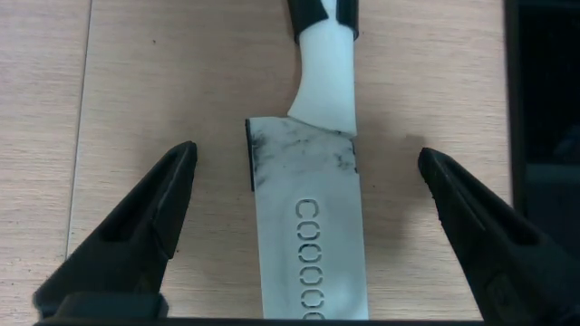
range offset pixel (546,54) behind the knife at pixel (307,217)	0.8 inches
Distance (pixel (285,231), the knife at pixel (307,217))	0.4 inches
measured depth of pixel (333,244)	4.6 inches
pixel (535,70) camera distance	5.4 inches
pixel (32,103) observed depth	5.1 inches
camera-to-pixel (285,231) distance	4.6 inches
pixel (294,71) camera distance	5.3 inches
